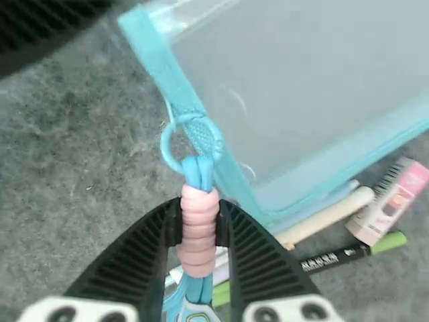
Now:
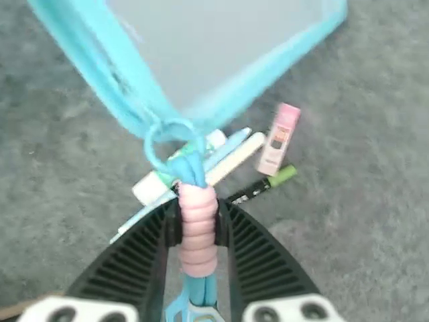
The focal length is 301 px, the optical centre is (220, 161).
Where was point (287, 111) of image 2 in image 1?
[416, 171]
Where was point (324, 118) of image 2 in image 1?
out of view
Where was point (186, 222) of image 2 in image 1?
moved
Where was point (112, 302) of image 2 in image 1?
on the gripper
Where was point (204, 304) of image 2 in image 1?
moved
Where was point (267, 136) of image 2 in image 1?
[378, 195]
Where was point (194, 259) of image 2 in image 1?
moved
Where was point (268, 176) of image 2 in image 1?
[371, 246]
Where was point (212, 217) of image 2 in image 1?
moved
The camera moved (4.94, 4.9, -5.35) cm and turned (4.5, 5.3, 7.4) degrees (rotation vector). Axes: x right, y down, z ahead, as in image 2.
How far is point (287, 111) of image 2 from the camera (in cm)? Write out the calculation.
In image 1: (416, 171)
Lens distortion: small
With the camera's turn undone = (416, 171) rotated by (-4.5, -5.3, -7.4) degrees = (380, 171)
Parallax in x = 380 - 287 = 93 px
Pixels from centre = 380 - 220 = 160 px
Depth = (focal length * move right - pixels from centre * move ahead) / parallax = (301 * 4.94 - 160 * (-5.35)) / 93 = (1486.94 - (-856)) / 93 = 2342.94 / 93 = 25.2 cm
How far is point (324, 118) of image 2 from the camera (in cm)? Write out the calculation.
In image 1: out of view, so can't triangulate
Depth by eye ~ 26.8 cm
